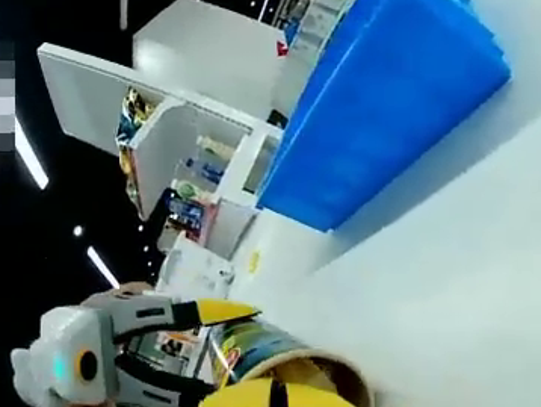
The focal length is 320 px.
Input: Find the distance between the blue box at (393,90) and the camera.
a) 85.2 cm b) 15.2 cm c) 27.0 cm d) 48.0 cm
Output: b) 15.2 cm
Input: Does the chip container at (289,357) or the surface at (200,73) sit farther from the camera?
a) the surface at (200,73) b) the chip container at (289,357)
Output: a) the surface at (200,73)
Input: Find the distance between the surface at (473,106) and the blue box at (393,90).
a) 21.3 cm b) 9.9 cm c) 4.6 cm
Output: c) 4.6 cm
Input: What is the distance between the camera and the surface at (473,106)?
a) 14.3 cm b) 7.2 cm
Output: a) 14.3 cm
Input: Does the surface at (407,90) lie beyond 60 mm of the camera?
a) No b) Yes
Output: b) Yes
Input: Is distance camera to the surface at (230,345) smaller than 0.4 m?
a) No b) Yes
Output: b) Yes
